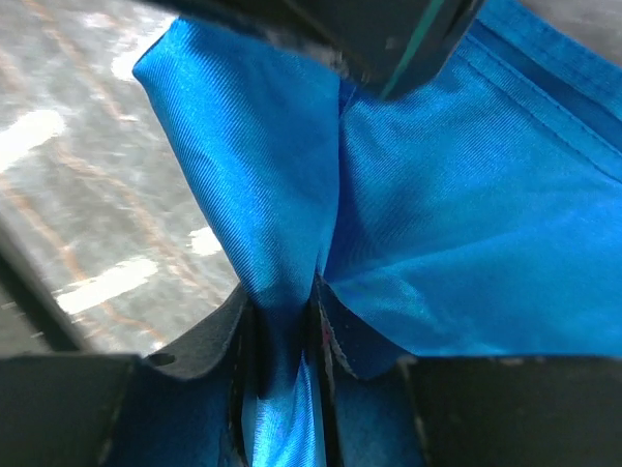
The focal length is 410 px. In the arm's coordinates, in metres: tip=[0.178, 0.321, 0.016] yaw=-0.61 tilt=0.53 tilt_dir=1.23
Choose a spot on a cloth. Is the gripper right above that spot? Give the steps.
Cloth: at (454, 207)
Going straight down, the gripper lands at: (283, 283)
Offset right in the image ≈ 0.056 m
Offset up in the image ≈ 0.032 m
Image right, in the arm's axes = (cos(yaw), sin(yaw)) = (cos(-0.61), sin(-0.61)) = (0.820, -0.573)
Image up, in the arm's axes = (-sin(yaw), cos(yaw)) = (0.573, 0.820)
Move = offset right × image right + offset up × image up = 0.056 × (0.820, -0.573) + 0.032 × (0.573, 0.820) = (0.064, -0.006) m
Goal = tip + move = (0.178, 0.321) + (0.064, -0.006) = (0.242, 0.315) m
Length of the move = √(0.064² + (-0.006)²) = 0.064 m
Lined up (within 0.02 m)? 0.064 ≥ 0.02, so no
